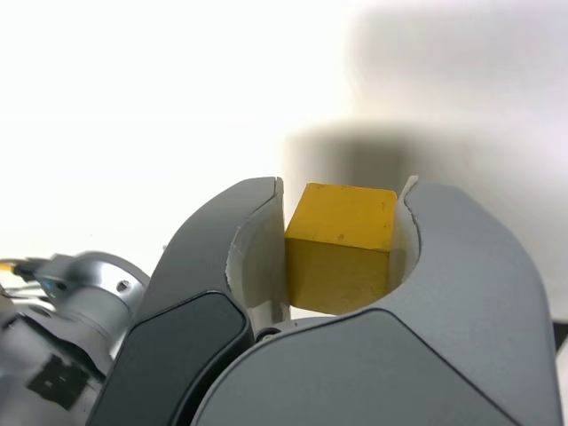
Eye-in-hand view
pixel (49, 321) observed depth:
27.1 cm
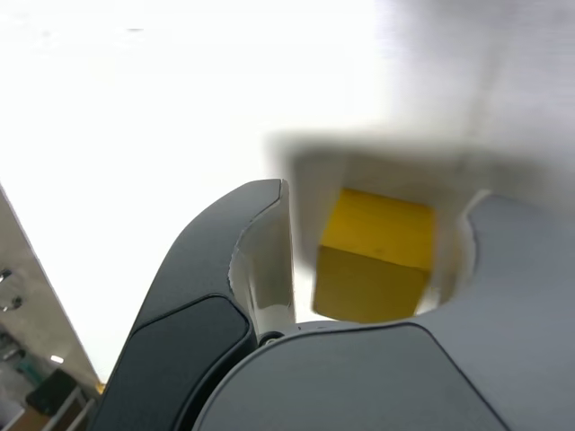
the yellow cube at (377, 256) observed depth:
12.8 cm
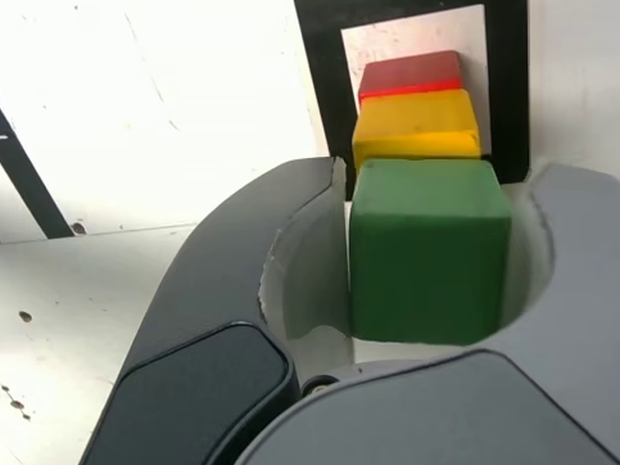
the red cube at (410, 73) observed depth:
20.0 cm
